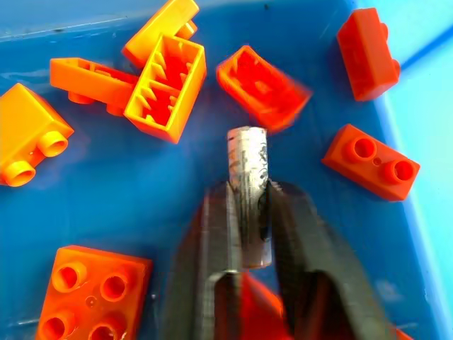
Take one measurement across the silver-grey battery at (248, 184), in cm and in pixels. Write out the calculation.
Real span ≈ 4.8 cm
Edge pixels: (246, 126), (253, 267)
Span in the image = √((253 - 246)² + (267 - 126)²) = 141 px
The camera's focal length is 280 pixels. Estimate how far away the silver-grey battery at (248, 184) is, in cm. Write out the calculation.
Depth = focal length × real span / span in the image = 280 × 4.8 / 141 = 9.5 cm
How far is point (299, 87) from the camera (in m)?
0.121
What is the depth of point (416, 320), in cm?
10.2
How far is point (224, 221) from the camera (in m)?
0.073
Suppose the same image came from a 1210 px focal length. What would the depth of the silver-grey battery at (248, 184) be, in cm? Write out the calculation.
Depth = focal length × real span / span in the image = 1210 × 4.8 / 141 = 41.2 cm
